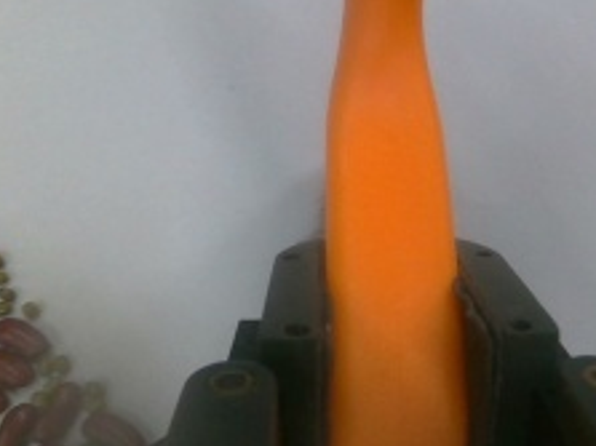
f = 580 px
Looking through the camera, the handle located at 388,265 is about 7.9 cm away.
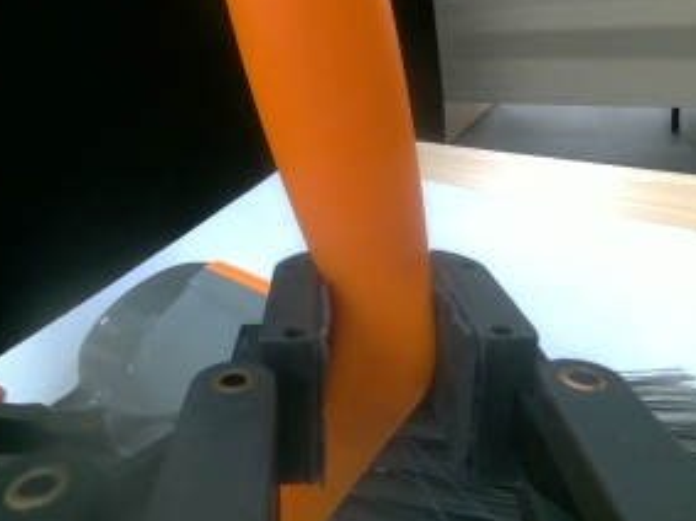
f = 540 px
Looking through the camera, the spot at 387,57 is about 8.4 cm away.
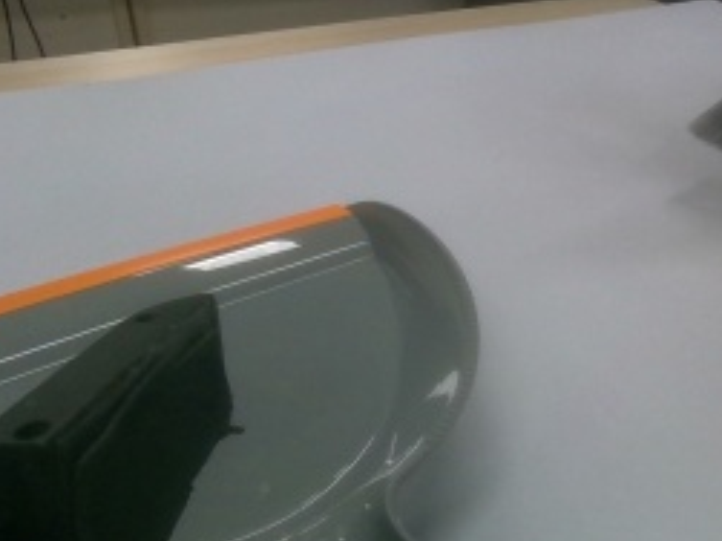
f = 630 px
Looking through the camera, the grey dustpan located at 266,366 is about 21.0 cm away.
